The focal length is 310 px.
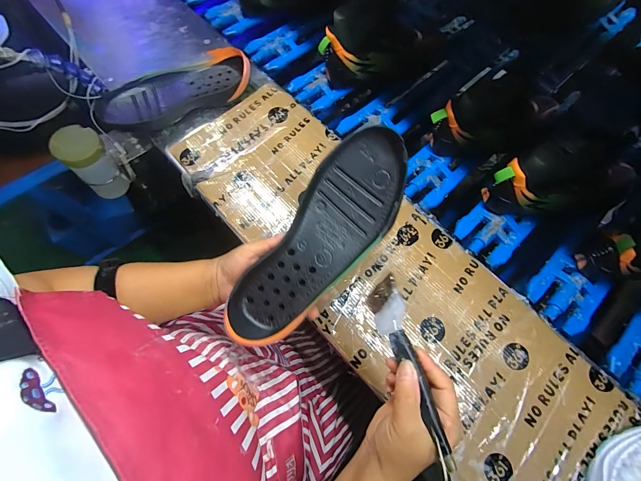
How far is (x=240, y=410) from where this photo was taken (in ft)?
0.951

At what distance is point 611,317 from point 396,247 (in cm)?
85.3

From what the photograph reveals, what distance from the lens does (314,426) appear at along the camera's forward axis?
1.551ft

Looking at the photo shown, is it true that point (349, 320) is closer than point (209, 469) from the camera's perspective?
No

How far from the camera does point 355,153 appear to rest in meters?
0.346

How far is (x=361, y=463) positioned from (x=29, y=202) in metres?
1.007

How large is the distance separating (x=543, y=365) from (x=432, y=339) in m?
0.145

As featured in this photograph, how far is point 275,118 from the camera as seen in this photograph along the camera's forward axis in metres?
0.538

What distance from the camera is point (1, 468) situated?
16.1 cm

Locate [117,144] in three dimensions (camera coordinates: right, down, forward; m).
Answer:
(-0.371, -0.175, 0.562)

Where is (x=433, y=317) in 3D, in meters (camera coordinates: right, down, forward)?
(0.156, 0.106, 0.422)

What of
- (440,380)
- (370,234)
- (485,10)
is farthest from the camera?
(485,10)

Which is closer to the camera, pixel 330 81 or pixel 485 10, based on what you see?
pixel 330 81

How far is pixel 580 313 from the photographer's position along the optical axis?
0.470 metres

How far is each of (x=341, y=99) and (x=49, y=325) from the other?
0.594 metres

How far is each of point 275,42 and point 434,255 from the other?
555 mm

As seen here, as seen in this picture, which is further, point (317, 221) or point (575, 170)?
point (575, 170)

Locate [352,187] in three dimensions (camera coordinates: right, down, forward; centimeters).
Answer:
(3.7, -6.2, 35.7)

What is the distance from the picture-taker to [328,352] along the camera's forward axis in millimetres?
611

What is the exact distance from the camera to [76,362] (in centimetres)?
19.8

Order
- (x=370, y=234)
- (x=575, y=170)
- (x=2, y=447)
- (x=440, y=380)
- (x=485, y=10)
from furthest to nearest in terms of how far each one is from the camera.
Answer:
(x=485, y=10)
(x=575, y=170)
(x=370, y=234)
(x=440, y=380)
(x=2, y=447)

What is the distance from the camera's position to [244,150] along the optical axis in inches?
20.40

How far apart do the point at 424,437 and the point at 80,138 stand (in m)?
0.661
